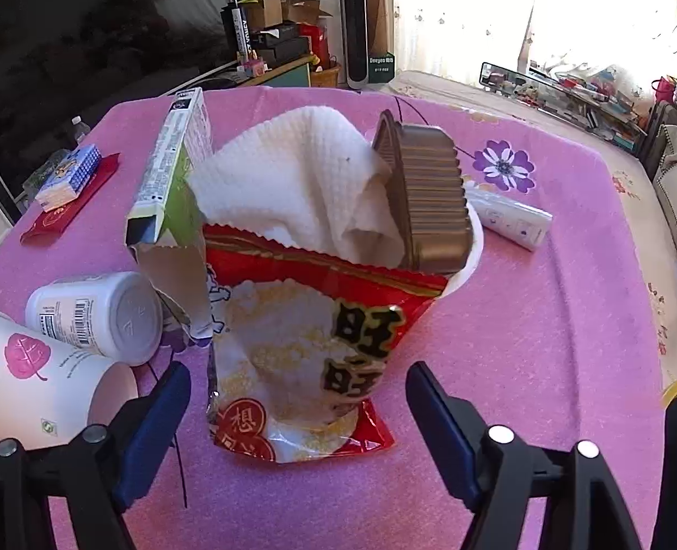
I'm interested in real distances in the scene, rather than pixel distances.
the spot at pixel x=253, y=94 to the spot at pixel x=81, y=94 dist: 50.6 inches
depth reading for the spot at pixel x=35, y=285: 7.3 inches
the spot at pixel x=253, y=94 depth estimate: 12.0 inches
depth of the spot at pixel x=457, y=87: 71.1 inches
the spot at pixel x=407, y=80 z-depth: 72.9 inches
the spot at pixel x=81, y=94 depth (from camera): 36.7 inches
